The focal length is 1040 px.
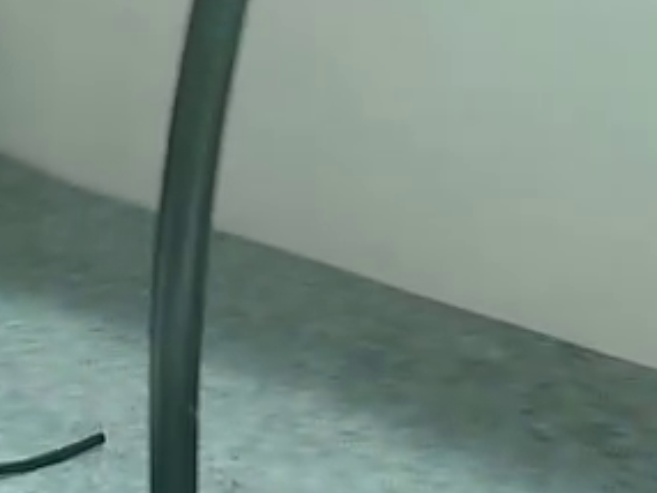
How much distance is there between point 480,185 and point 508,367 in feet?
0.286

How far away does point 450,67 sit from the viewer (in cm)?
48.9

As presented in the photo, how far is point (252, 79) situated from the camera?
1.840 feet

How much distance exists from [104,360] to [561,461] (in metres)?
0.211

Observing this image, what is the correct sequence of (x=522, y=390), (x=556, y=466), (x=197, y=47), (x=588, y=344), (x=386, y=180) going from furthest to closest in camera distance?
(x=386, y=180), (x=588, y=344), (x=522, y=390), (x=556, y=466), (x=197, y=47)

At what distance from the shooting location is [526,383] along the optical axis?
0.466 metres

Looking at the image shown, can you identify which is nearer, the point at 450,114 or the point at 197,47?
the point at 197,47

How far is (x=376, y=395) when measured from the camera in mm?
456

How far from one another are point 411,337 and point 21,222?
264mm

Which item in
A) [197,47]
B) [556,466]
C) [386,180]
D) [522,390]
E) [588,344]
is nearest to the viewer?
[197,47]

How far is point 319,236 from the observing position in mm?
569

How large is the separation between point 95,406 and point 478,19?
0.783ft

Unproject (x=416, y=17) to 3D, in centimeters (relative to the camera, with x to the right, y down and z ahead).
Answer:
(3.9, -10.3, 49.2)

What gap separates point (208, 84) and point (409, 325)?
422mm

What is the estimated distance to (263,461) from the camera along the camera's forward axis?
413 millimetres

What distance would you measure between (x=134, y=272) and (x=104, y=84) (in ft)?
0.438

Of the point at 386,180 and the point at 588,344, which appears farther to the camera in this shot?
the point at 386,180

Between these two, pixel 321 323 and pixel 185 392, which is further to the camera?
pixel 321 323

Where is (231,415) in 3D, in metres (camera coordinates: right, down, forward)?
(-0.041, 0.073, 0.442)

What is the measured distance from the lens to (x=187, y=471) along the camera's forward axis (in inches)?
4.13

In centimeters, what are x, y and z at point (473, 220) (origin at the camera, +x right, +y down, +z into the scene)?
(6.9, -1.2, 50.9)

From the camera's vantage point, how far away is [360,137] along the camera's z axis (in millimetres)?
532

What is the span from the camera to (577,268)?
48.5 cm
